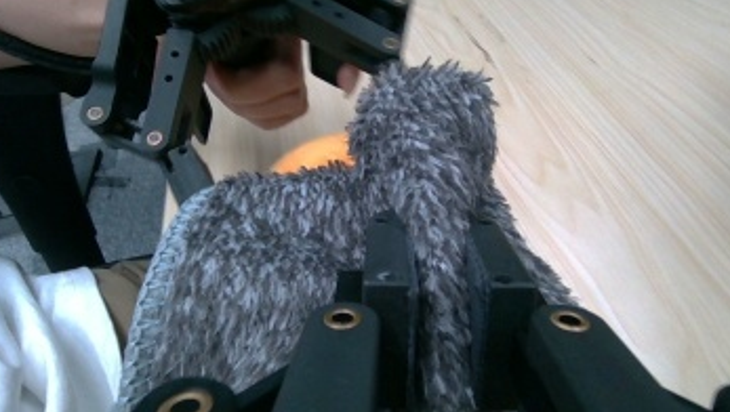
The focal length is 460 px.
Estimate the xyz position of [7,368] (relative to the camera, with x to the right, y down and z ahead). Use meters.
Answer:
(-0.196, 0.090, 0.256)

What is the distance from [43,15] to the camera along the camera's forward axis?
0.280 metres

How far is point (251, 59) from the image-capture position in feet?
0.692

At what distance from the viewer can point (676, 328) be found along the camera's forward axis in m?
0.212

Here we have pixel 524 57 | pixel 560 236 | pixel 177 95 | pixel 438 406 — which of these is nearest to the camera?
pixel 438 406

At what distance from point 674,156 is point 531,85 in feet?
0.383

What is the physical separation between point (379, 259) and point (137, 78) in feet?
0.472

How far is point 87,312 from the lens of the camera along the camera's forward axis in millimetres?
322

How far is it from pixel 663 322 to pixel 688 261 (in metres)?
0.045

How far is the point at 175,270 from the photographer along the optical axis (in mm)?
102

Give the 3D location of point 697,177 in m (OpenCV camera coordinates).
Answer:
(0.209, -0.018, 0.277)

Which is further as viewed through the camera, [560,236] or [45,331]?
[45,331]

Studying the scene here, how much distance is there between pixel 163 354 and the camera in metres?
0.092

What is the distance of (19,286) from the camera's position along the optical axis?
12.90 inches

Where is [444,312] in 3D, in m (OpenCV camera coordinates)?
(0.014, 0.019, 0.081)

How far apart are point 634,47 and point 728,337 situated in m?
0.274

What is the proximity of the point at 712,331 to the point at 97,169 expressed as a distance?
1492 millimetres

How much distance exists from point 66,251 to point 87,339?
204 mm

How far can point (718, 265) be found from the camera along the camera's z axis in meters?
0.234

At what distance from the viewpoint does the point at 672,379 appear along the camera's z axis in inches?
7.74

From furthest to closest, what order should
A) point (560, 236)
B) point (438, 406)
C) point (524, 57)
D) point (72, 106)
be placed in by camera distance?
point (72, 106), point (524, 57), point (560, 236), point (438, 406)

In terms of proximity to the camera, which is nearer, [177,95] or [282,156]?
[177,95]

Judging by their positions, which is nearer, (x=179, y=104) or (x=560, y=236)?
(x=179, y=104)
